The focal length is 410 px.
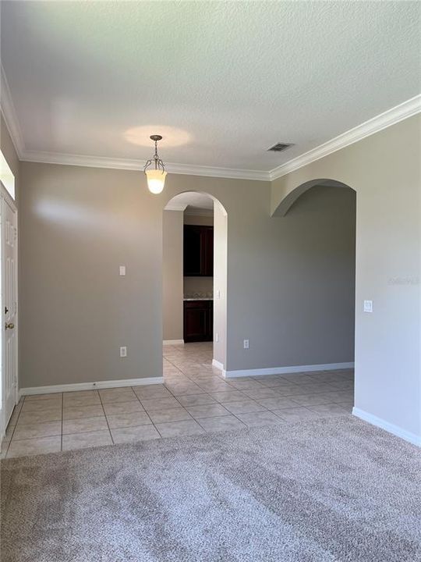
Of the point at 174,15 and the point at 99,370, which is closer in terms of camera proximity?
the point at 174,15

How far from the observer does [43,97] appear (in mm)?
3143

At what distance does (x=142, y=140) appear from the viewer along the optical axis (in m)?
4.14

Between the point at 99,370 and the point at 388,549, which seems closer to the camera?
the point at 388,549

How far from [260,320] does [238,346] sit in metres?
0.47

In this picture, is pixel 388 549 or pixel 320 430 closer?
pixel 388 549

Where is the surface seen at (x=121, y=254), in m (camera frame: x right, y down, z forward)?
(-1.10, -0.33, 5.00)

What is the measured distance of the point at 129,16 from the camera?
2.16 metres

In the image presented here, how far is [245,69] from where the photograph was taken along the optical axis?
271 cm

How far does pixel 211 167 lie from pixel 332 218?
78.4 inches

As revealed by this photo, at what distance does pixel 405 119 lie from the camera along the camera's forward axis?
3350 millimetres

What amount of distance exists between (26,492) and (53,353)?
241cm

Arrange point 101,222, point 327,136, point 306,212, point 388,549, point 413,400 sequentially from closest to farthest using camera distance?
point 388,549 < point 413,400 < point 327,136 < point 101,222 < point 306,212

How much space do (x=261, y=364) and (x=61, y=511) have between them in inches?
144

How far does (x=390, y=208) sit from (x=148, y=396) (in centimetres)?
315

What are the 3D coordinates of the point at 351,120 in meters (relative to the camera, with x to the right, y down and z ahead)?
(1.25, -1.42, 3.62)

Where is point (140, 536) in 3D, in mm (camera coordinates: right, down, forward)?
(-355, 1300, 2076)

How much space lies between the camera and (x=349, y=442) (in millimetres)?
3301

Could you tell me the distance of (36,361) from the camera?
4.68 m

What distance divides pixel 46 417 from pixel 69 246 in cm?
194

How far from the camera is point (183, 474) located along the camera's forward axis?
2742 mm

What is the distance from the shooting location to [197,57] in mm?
2562

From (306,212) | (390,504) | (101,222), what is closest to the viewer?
(390,504)
